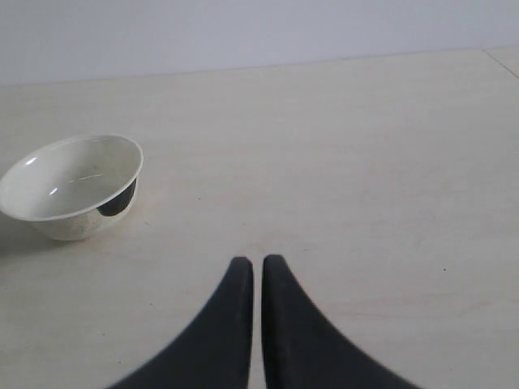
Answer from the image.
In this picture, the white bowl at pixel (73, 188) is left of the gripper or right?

Hmm, left.

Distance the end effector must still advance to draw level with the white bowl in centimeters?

Around 28.3 cm to go.

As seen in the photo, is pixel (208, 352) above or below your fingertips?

In the photo, pixel (208, 352) is below the fingertips.

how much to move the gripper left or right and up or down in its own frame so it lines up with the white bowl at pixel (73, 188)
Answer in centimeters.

Go 18.5 cm to the left and 8.1 cm down.

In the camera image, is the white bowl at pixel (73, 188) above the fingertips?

Yes.

